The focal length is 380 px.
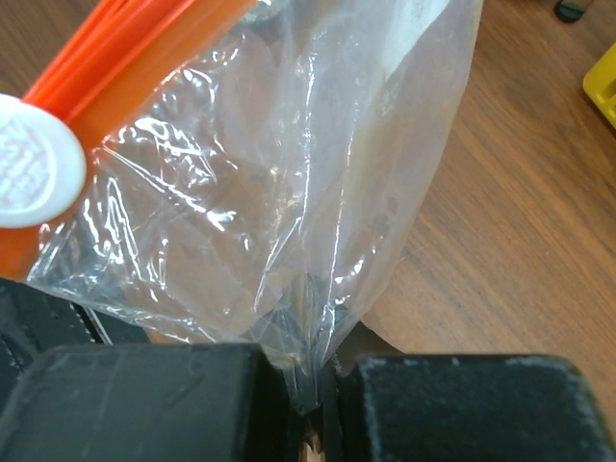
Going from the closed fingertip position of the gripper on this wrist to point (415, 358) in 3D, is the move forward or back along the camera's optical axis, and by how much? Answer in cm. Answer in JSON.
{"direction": "back", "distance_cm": 11.6}

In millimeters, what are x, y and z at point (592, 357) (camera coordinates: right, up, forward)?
(211, -92, 285)

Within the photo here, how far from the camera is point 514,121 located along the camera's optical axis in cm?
31.0

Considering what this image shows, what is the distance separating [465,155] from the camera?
1.015ft

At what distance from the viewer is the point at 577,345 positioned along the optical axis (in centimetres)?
28.6

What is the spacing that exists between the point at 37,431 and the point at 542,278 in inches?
13.06

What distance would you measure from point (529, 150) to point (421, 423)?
1.097 feet

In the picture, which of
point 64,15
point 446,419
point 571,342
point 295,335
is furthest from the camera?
point 64,15

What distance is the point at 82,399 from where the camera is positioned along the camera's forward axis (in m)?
0.031

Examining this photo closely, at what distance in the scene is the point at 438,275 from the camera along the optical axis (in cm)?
29.9

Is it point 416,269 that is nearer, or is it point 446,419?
point 446,419

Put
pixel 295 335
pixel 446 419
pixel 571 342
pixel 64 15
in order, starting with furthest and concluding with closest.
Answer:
pixel 64 15, pixel 571 342, pixel 295 335, pixel 446 419

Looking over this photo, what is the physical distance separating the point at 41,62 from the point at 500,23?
1.342ft

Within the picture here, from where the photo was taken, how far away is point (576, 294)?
0.955 feet

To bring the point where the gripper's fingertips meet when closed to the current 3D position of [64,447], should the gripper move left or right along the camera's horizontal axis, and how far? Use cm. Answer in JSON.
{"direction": "left", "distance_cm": 1.8}

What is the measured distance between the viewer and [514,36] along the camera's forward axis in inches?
12.58

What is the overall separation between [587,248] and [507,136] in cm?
10.9

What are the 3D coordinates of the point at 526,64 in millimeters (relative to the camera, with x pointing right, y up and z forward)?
(178, 146, 316)

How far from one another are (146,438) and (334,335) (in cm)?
6.0

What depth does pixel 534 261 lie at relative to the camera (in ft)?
0.971

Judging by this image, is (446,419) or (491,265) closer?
(446,419)

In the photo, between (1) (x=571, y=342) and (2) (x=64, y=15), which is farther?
(2) (x=64, y=15)

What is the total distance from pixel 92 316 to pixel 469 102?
0.360 m

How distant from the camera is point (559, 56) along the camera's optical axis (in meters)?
0.315

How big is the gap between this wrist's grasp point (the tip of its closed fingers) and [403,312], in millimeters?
168

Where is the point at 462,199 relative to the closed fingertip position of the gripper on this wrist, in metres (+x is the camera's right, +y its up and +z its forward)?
(0.120, 0.048, 0.156)

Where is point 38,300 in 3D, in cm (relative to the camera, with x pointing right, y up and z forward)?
(-23.0, -5.3, 31.1)
